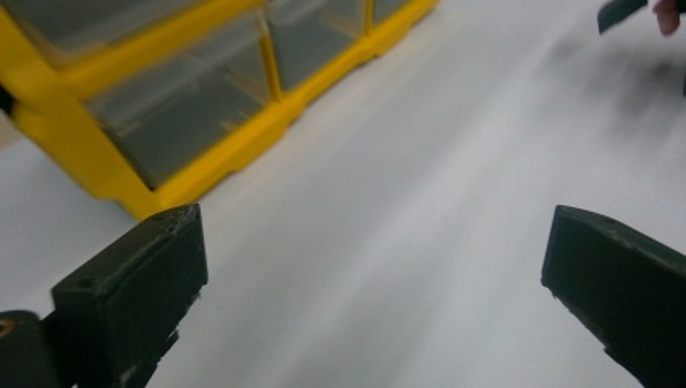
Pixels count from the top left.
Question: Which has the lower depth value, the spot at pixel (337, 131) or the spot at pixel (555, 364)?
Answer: the spot at pixel (555, 364)

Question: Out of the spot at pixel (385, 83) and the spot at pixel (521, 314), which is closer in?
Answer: the spot at pixel (521, 314)

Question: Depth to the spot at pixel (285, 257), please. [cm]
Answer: 24 cm

